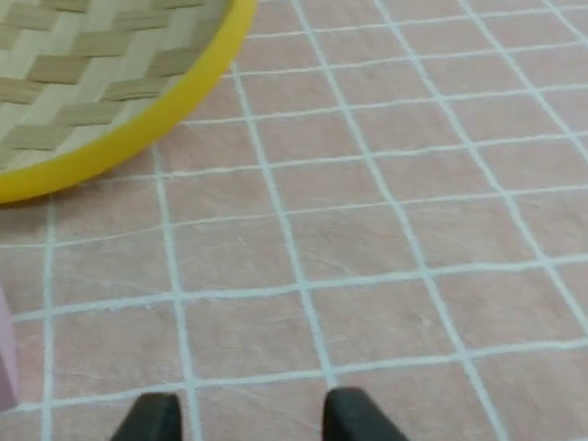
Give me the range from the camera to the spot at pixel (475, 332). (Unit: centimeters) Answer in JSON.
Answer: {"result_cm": 29.9}
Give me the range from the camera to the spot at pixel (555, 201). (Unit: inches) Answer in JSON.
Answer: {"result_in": 14.0}
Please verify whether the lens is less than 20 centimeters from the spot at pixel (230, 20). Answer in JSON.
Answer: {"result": false}
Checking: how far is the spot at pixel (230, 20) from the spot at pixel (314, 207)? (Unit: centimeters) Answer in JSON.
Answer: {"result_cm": 8.4}
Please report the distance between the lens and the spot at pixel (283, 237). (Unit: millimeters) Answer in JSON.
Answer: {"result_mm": 333}
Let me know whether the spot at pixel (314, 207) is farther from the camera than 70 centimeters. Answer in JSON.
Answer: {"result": false}
